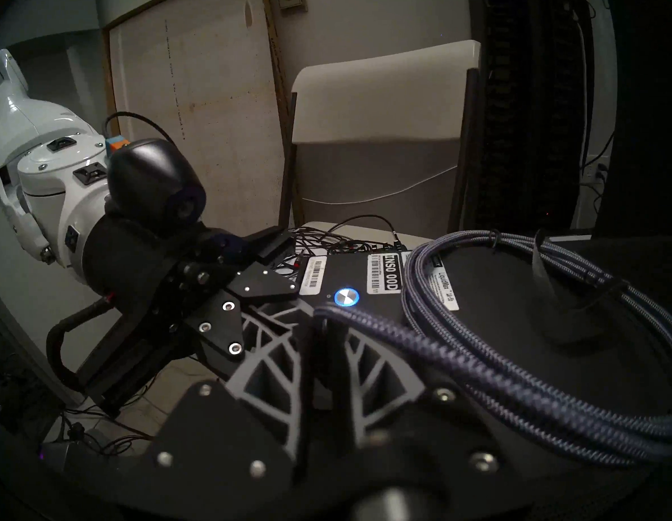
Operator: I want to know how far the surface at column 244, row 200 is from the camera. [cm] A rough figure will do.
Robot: 90 cm
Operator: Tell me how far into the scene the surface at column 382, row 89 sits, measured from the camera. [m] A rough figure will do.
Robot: 0.62 m
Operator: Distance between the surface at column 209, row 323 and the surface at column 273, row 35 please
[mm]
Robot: 907 mm
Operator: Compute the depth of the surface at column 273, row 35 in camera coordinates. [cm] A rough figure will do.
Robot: 71 cm
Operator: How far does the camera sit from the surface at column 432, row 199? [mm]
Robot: 1044 mm
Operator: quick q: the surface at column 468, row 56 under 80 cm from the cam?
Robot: yes
